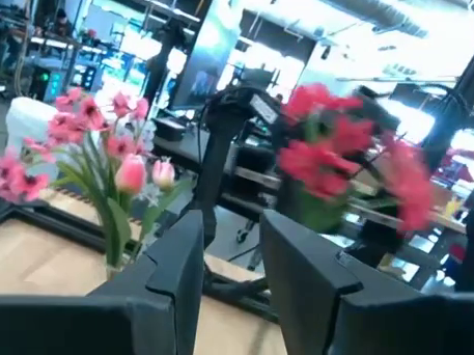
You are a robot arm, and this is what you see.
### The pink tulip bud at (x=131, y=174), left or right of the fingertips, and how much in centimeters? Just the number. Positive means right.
-8.3

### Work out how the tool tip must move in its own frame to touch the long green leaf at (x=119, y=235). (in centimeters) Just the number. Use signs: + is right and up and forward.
-11.0, -16.1, 26.8

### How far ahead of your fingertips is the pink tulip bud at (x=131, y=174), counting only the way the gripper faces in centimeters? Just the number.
23.3

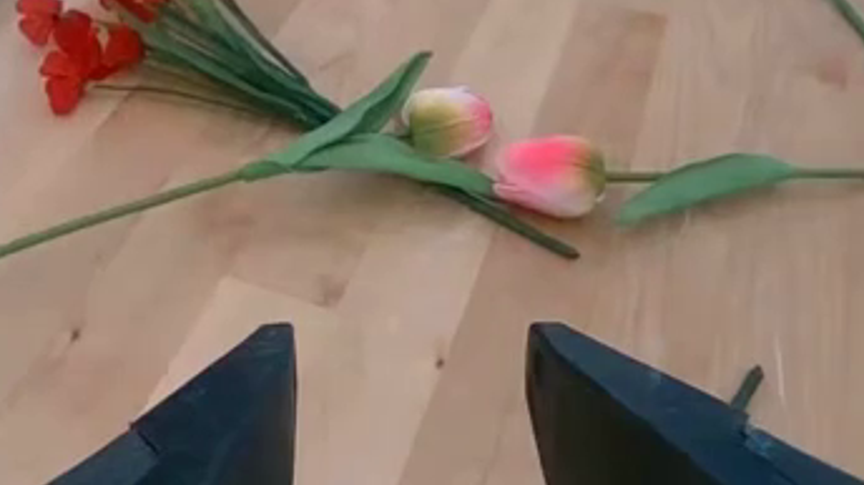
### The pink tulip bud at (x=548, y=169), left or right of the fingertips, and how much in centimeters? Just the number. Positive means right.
7.6

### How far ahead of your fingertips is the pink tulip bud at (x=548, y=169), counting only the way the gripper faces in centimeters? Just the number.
22.6

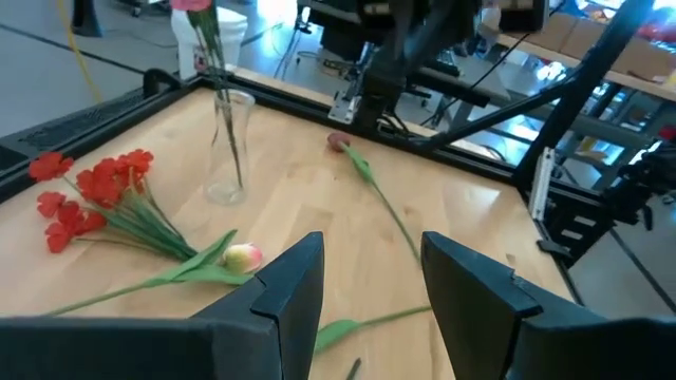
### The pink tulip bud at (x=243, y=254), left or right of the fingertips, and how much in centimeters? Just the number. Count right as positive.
-11.4

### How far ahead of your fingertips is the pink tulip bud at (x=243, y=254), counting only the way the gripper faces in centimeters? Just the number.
22.2

